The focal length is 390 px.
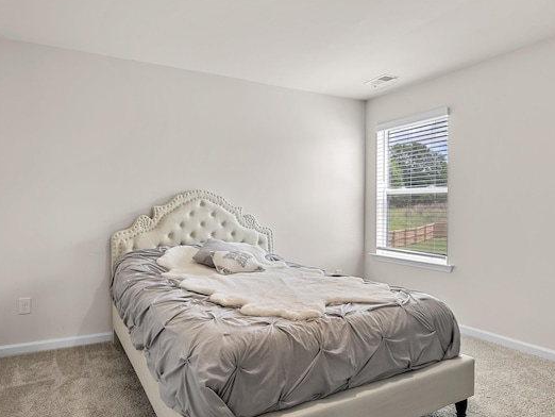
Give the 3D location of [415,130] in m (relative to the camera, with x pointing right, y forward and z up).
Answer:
(1.41, 4.01, 0.80)

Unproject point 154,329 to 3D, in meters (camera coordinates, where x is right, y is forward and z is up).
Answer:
(-0.56, 1.77, -0.55)

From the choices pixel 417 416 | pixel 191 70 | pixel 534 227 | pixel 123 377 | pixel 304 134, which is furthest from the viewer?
pixel 304 134

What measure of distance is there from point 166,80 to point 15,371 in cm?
251

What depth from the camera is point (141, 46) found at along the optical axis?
3.02 meters

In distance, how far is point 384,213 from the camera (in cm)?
442

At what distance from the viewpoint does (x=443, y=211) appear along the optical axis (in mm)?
3698

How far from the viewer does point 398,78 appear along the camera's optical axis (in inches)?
147

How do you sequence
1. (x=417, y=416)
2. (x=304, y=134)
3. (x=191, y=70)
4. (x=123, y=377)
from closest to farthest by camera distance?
(x=417, y=416)
(x=123, y=377)
(x=191, y=70)
(x=304, y=134)

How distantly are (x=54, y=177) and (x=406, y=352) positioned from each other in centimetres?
280

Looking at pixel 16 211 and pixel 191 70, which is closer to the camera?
pixel 16 211

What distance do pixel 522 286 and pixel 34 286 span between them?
12.4 ft

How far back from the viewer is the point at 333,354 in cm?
158

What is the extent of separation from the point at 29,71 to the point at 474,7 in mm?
3158

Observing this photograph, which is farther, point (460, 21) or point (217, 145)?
point (217, 145)

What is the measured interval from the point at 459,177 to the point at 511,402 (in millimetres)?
1942

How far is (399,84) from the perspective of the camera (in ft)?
12.9

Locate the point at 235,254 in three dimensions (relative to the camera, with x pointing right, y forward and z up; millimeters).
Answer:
(-319, 2950, -352)

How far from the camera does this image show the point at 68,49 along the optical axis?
3.09 metres

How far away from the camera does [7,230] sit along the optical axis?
2.89 m

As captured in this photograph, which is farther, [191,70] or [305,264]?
[305,264]

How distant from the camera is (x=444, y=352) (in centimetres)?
195

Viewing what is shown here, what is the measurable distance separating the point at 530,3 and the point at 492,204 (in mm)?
1514
